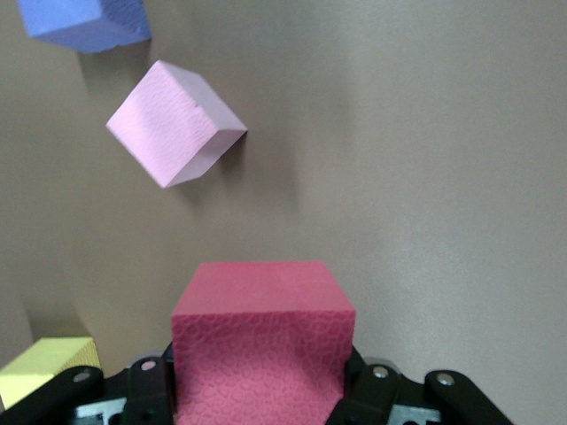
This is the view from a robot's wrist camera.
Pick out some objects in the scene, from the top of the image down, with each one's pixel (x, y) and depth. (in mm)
blue foam cube: [81, 26]; 230 mm
pink foam cube: [173, 123]; 225 mm
pink foam cube: [266, 343]; 110 mm
yellow foam cube: [47, 358]; 342 mm

